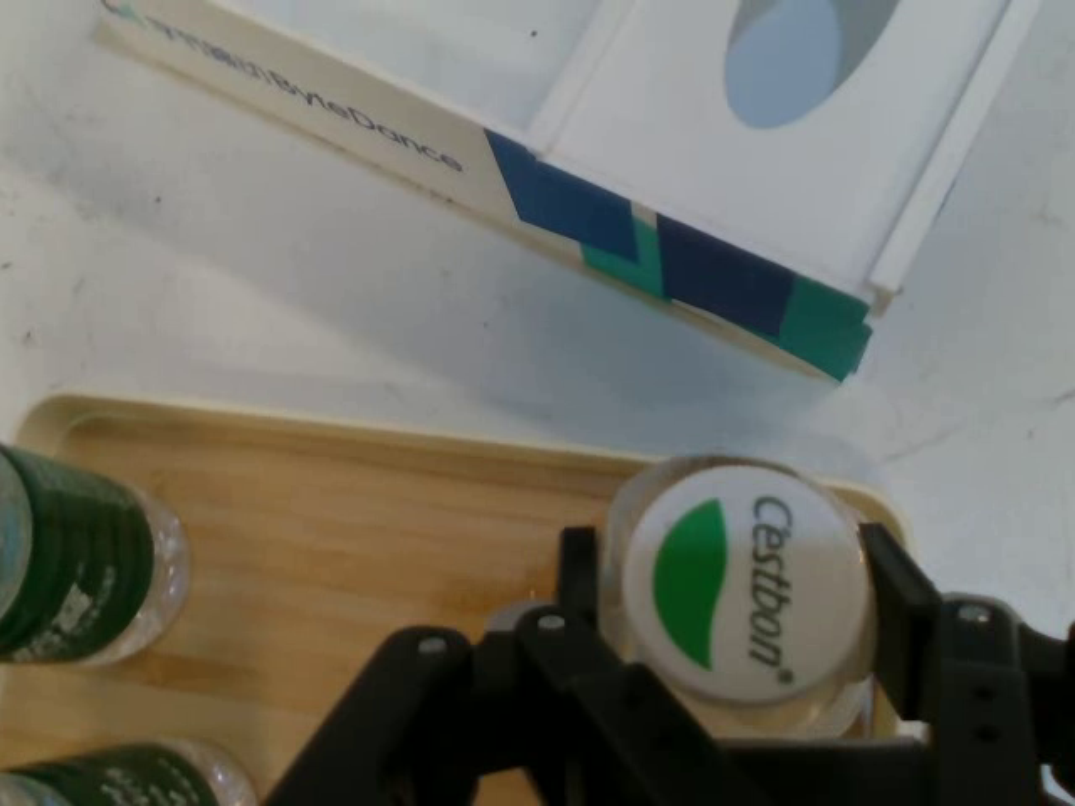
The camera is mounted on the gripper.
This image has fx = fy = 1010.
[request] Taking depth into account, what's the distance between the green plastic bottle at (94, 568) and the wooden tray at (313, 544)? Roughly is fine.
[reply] I get 0.07 metres.
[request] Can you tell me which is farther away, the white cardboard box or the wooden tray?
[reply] The wooden tray is the farther one.
